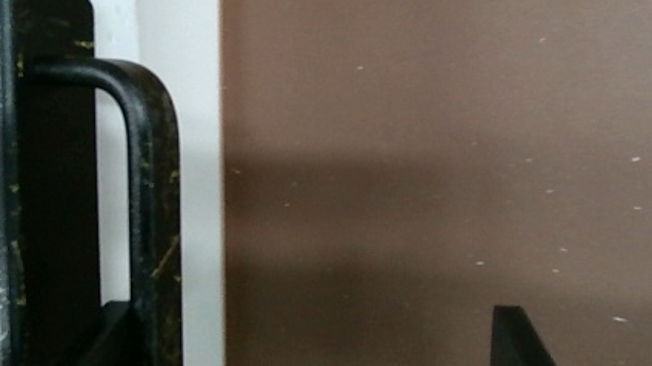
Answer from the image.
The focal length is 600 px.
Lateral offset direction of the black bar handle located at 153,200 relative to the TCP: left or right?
left
